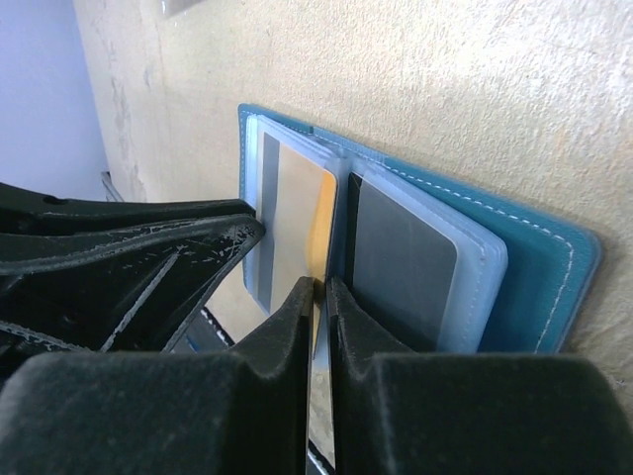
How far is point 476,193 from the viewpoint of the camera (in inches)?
3.75

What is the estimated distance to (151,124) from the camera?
33.8 centimetres

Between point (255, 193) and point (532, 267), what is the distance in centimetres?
11.9

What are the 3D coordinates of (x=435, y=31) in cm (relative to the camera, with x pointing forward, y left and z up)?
(9.5, -2.8, 5.2)

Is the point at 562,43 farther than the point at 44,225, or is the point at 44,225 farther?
the point at 44,225

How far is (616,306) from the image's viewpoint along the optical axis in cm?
7.7

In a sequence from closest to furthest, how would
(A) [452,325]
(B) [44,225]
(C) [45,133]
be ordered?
(A) [452,325] < (B) [44,225] < (C) [45,133]

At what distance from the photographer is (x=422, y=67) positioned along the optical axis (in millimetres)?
101

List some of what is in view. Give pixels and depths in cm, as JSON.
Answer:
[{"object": "dark card", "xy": [401, 257], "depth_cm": 10.8}]

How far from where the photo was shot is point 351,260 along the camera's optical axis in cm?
13.1

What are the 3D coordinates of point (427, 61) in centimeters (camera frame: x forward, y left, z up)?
(9.9, -2.7, 4.7)

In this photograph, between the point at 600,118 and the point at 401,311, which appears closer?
the point at 600,118

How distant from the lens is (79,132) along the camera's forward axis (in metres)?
0.615

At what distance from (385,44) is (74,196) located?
2.281 ft

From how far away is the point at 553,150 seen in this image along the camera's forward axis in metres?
0.080

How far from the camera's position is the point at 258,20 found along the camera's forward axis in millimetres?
159

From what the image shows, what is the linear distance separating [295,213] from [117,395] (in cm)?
11.8

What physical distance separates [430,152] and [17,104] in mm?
675
